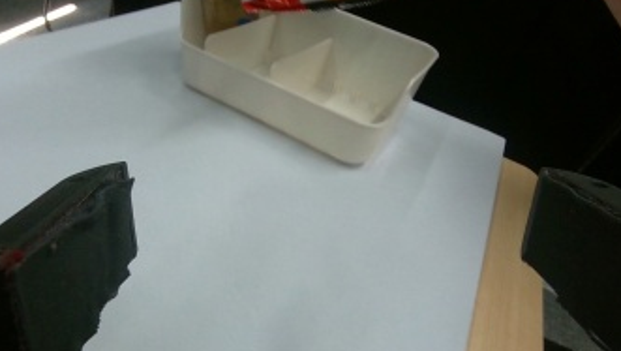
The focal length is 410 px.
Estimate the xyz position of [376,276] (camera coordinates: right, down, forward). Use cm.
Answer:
(4.5, 7.0, 28.5)

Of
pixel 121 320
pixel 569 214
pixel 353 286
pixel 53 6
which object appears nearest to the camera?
pixel 569 214

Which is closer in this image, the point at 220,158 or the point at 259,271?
the point at 259,271

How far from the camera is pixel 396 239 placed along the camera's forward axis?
0.320 metres

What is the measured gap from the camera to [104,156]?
1.012 feet

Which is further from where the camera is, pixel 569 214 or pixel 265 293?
pixel 265 293

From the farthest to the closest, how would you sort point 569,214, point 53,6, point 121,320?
1. point 53,6
2. point 121,320
3. point 569,214

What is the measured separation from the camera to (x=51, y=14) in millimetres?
1818

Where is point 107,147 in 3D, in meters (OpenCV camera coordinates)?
(-0.163, -0.023, 0.318)

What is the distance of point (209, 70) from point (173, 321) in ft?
0.803

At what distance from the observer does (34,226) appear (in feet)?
0.197

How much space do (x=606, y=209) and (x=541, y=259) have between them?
0.019 meters

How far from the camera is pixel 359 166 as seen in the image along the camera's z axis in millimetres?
385

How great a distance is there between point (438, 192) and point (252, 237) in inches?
7.44

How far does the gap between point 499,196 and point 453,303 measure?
0.640ft

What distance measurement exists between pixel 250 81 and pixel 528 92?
0.498m

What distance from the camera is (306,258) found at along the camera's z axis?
11.10 inches

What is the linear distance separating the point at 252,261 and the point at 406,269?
11.2 centimetres

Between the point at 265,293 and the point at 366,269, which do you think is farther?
the point at 366,269

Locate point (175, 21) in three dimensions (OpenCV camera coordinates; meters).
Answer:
(-0.185, -0.211, 0.545)

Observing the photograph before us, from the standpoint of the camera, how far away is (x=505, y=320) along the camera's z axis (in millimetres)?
311

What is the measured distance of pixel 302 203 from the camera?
32.4 cm

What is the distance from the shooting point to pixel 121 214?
8.0 cm
